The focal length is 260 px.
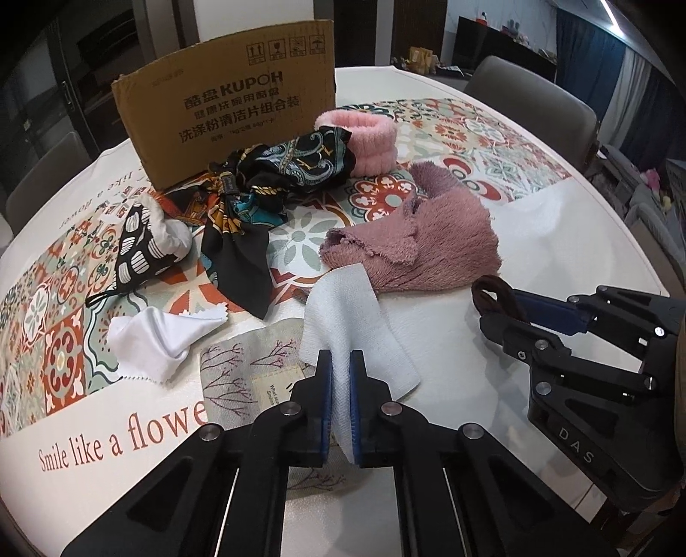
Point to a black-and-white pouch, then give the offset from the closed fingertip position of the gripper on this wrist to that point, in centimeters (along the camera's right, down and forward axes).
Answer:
(142,248), offset (-14.2, -6.6, 1.9)

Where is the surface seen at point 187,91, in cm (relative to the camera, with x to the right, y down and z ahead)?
(-14.4, -18.9, 16.3)

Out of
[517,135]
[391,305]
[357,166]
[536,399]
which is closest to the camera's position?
[536,399]

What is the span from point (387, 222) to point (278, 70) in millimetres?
199

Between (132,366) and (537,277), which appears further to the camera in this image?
(537,277)

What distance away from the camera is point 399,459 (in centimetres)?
6.1

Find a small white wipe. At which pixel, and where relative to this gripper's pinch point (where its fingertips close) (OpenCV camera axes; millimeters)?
(158, 334), offset (-117, -7, 9)

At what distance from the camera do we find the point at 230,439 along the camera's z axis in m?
0.065

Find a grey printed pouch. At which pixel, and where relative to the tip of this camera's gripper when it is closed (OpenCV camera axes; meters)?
(240, 377), offset (-0.051, 0.009, -0.007)

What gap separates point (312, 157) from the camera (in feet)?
0.599

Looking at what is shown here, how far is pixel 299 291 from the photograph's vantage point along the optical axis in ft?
0.571

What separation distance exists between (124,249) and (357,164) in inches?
8.61

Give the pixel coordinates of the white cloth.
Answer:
(343,317)

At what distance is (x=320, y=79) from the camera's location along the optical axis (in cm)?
21.6

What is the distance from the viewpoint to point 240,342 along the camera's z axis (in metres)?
0.137

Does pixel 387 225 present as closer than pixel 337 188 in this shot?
Yes

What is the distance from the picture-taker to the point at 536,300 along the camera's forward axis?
12.2cm

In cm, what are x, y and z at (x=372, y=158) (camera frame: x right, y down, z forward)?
(3.0, -12.1, 21.8)

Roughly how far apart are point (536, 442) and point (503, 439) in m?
0.031

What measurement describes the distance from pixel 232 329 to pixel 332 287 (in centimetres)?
7.4

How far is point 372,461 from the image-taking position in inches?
2.49
